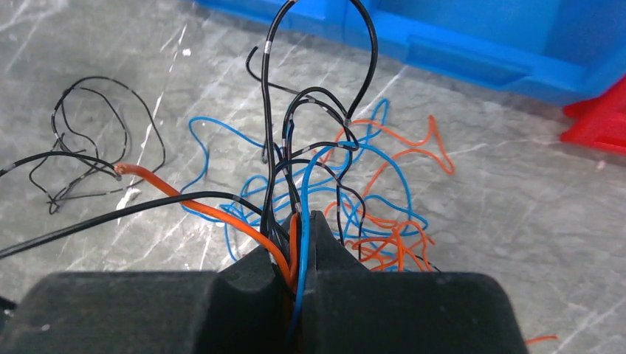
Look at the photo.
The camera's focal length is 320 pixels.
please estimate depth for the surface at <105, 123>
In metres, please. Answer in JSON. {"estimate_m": 0.268}
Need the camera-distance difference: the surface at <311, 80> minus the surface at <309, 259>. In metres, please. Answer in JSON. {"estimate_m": 0.165}
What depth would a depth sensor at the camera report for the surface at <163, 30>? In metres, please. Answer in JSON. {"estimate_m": 0.262}
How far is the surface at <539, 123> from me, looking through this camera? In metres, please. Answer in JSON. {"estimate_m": 0.236}
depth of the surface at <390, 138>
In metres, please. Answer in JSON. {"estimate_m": 0.246}
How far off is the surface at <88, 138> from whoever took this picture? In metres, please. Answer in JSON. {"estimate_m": 0.270}
